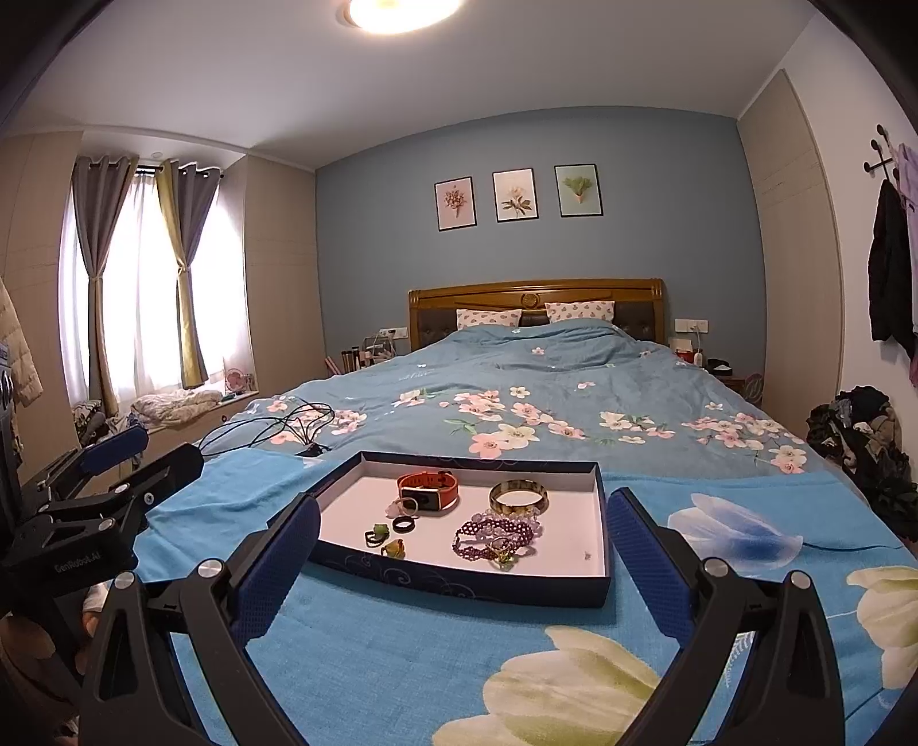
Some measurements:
Operator: After the wrist spins the camera 360 degrees about its viewing axis, where does the headboard at (638, 299) appear, left or right?
Robot: right
Operator: Suppose the picture is rotated 270 degrees clockwise. Is the headboard at (638, 299) then in the bottom or top half?
Robot: top
